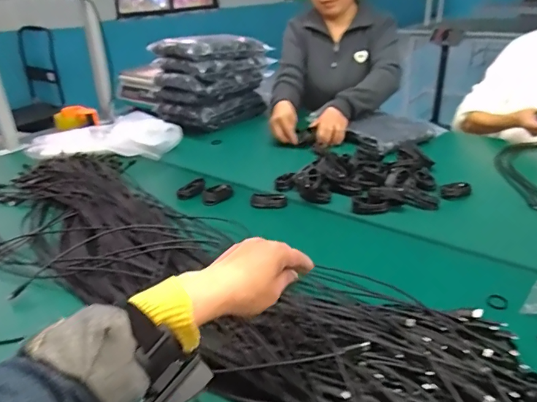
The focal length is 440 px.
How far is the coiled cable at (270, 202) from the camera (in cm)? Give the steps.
Endpoints: (250, 200), (287, 201)
Actual span ≈ 7.5 cm
Span in pixels = √((287 - 250)² + (201 - 200)²) = 37 px
Depth = focal length · actual span / span in pixels = 440 · 7.5 / 37 = 89.2 cm
